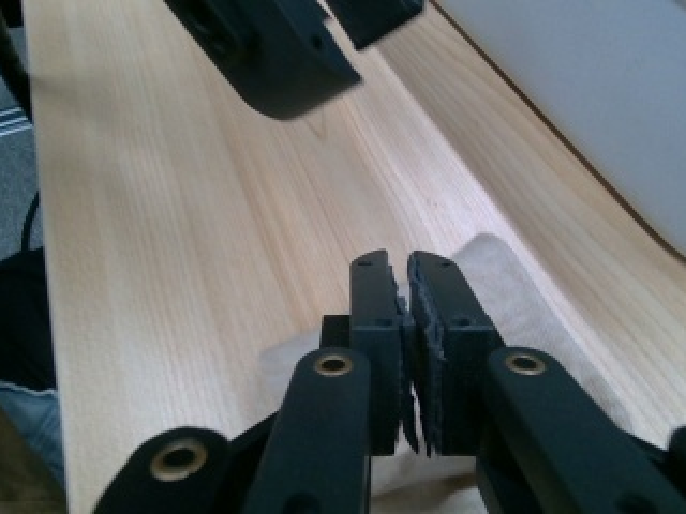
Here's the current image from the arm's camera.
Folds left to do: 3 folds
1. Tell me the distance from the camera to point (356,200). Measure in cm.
About 19.6 centimetres.
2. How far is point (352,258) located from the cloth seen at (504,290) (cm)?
About 5.8 centimetres.
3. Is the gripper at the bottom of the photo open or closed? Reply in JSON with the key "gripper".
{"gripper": "closed"}
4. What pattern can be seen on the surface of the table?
The table has a light wood grain pattern with long streaks.
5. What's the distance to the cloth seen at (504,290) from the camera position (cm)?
About 16.7 centimetres.
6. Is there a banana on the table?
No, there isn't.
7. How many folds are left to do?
There are 3 folds left to do.
